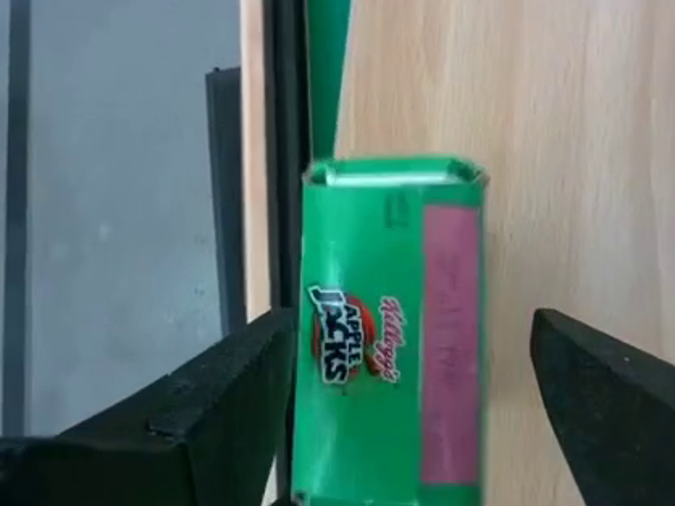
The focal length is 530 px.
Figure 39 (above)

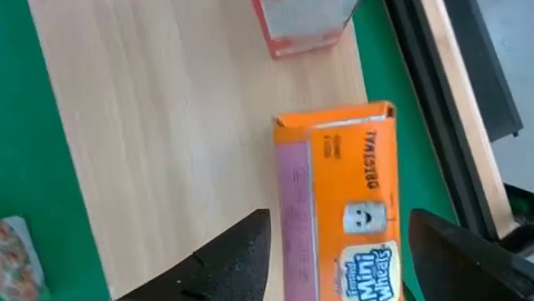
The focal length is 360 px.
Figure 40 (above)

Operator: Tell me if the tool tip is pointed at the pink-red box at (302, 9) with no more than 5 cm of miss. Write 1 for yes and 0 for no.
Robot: 0
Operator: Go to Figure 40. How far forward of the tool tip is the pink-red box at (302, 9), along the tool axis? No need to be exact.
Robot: 5 cm
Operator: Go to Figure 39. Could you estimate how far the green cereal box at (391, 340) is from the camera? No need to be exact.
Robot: 11 cm
